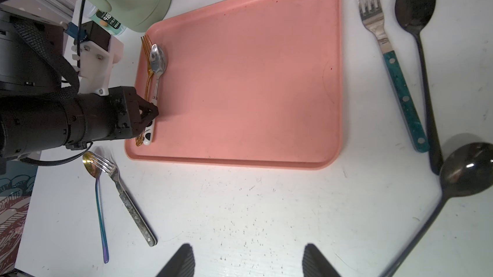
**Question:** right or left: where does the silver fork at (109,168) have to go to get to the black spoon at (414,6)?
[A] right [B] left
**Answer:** A

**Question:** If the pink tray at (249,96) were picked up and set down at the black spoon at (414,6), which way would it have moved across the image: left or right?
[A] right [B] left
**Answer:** A

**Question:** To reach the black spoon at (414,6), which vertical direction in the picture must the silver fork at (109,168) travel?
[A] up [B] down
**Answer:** A

